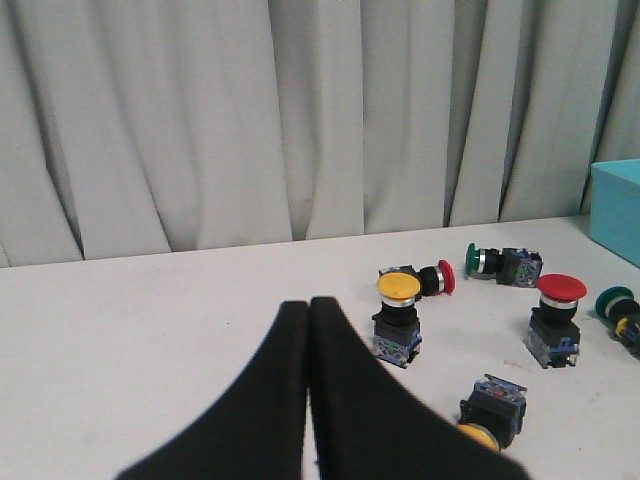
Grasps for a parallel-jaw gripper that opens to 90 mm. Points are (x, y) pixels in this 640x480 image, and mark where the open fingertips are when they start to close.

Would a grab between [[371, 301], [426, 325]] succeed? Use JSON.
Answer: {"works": true}

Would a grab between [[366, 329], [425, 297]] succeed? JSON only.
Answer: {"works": true}

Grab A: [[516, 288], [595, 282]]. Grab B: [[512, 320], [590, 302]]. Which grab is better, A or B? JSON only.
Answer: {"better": "B", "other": "misses"}

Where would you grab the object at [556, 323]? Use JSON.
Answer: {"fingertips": [[519, 306], [595, 322]]}

